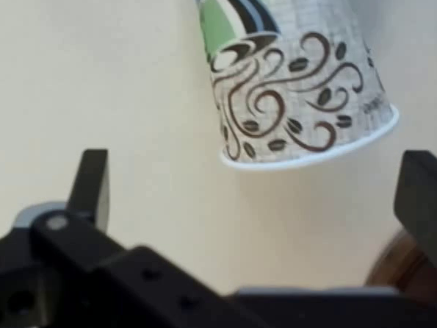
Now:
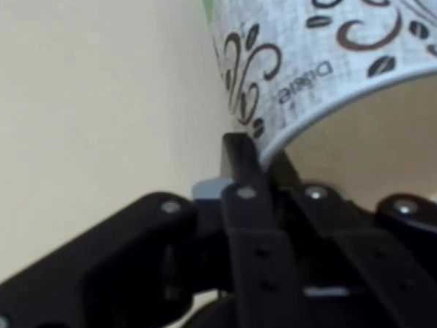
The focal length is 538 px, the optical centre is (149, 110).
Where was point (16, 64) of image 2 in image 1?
[109, 150]
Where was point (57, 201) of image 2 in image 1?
hidden
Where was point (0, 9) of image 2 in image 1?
[94, 102]
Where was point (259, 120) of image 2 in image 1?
moved
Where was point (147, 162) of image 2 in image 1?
[234, 231]
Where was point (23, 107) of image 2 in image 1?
[117, 188]
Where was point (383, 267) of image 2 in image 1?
on the gripper
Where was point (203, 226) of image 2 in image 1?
on the gripper
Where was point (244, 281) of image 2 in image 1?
on the gripper
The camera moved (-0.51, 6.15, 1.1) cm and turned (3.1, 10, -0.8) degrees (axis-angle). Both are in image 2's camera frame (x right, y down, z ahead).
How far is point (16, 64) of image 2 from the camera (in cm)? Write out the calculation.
In image 1: (109, 150)
Lens distortion: small
With the camera's turn undone = (109, 150) rotated by (-3.1, -10, 0.8) degrees = (11, 180)
Disparity in y = 180 - 64 = 116 px
Pixels from centre = 180 - 110 = 70 px
Depth = (focal length * move down - pixels from centre * move ahead) / disparity = (538 * 6.15 - 70 * 1.1) / 116 = (3308.7 - 77) / 116 = 3231.7 / 116 = 27.9 cm
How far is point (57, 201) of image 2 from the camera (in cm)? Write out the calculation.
In image 1: hidden, so can't triangulate
Depth ~ 30.5 cm
